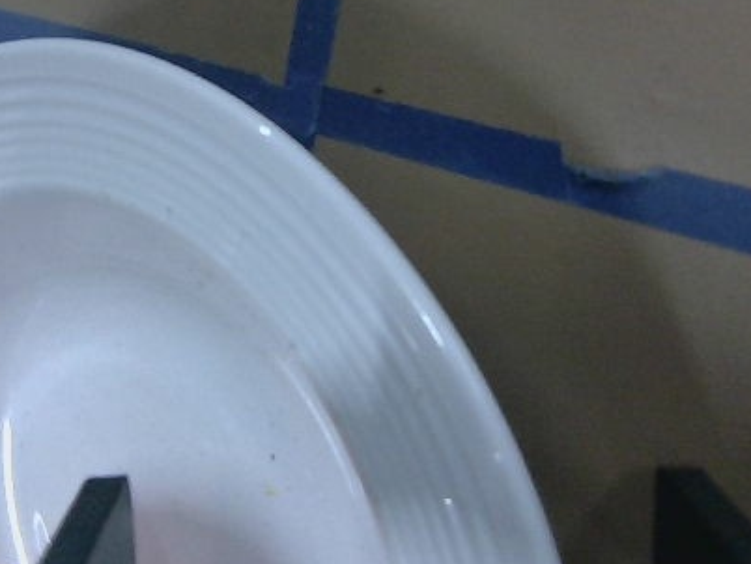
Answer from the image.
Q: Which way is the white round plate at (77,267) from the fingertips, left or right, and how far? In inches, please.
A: 2.6 inches left.
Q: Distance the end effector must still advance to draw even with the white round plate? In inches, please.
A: 1.3 inches.
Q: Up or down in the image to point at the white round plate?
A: Up.
